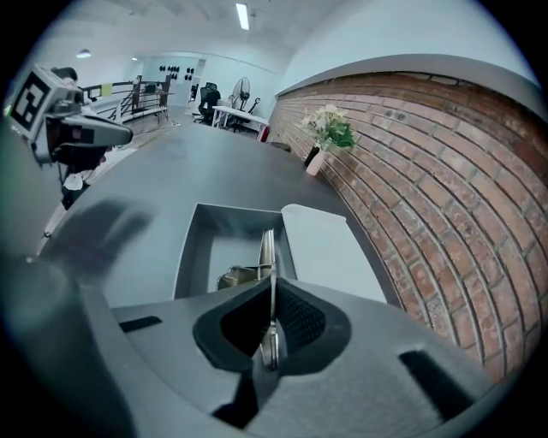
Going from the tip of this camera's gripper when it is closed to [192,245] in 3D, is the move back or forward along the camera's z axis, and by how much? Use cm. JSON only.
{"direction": "forward", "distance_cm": 3.7}

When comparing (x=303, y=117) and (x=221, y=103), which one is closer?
(x=303, y=117)

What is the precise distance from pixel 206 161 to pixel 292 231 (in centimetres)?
33.9

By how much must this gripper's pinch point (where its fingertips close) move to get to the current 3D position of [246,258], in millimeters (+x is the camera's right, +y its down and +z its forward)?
(-36, 14, 79)

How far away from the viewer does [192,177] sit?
0.896 ft

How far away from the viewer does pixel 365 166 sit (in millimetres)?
480

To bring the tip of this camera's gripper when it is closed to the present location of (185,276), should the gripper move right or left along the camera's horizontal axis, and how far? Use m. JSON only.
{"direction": "left", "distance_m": 0.090}

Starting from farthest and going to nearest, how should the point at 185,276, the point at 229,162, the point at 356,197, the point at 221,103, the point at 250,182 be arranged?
1. the point at 221,103
2. the point at 356,197
3. the point at 229,162
4. the point at 250,182
5. the point at 185,276

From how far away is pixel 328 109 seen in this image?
408 mm

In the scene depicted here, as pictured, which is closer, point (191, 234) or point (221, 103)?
point (191, 234)

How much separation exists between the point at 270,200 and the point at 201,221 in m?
0.186

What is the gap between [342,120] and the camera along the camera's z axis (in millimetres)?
419

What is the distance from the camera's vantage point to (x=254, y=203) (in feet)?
0.983

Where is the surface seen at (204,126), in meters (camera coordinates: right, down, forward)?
(-0.387, -0.489, 0.578)

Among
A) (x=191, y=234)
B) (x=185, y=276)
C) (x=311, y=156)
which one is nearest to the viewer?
(x=185, y=276)

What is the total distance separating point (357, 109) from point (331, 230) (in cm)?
79.4

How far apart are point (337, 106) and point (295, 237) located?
103.0cm

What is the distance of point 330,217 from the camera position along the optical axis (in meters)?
0.223

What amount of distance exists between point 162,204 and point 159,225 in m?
0.050

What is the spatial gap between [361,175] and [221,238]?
59.4 cm

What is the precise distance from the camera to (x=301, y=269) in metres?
0.135

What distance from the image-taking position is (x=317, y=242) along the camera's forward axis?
172 mm

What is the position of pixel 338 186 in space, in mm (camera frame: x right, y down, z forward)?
(332, -148, 619)

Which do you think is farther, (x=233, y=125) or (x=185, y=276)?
(x=233, y=125)

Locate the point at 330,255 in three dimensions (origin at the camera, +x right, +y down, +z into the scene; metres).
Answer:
(0.076, 0.056, 0.163)

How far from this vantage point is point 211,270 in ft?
0.507

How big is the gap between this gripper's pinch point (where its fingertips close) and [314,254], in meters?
0.076
